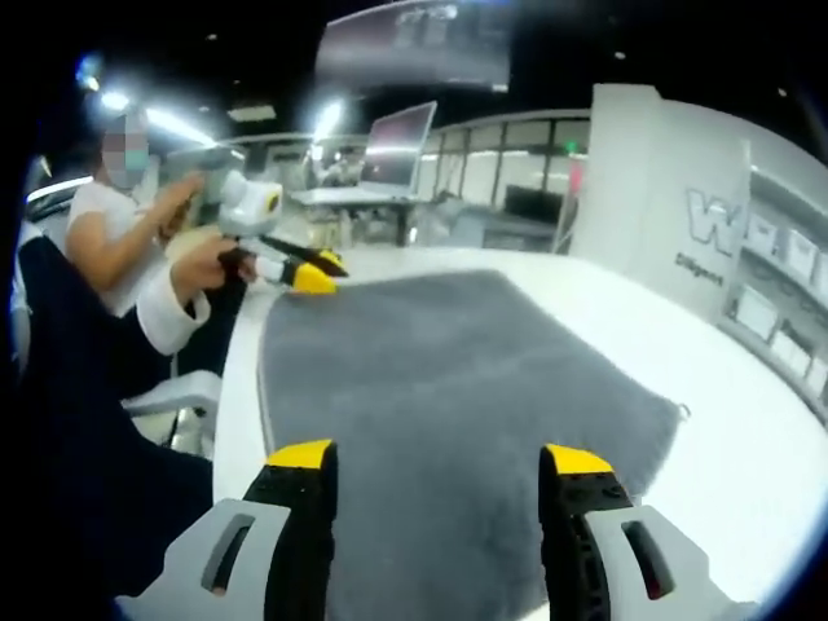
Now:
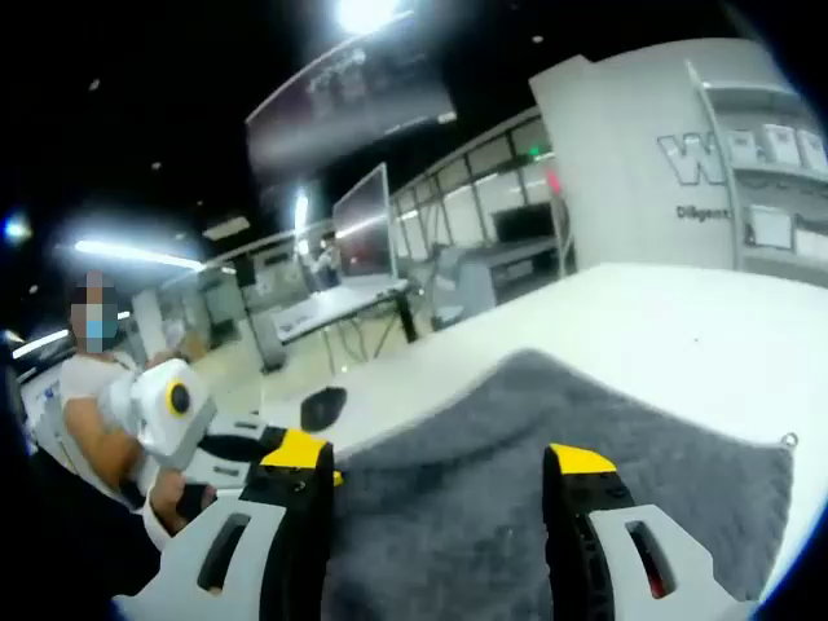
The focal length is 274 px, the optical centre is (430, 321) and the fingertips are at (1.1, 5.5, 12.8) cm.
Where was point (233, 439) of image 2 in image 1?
[280, 242]
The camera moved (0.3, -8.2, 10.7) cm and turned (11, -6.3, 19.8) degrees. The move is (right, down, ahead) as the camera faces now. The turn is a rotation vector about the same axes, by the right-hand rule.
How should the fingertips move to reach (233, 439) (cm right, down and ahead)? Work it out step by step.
In image 1: (280, 242)
Lens distortion: too large to triangulate
Depth by eye ≈ 16.6 cm
Right of the camera ≈ -16.2 cm
Down from the camera ≈ 9.7 cm
Offset = (right, down, depth) - fingertips = (-16.2, 9.7, 16.6) - (1.1, 5.5, 12.8) = (-17.3, 4.2, 3.8) cm
Would closing now pinch that exact spot? no
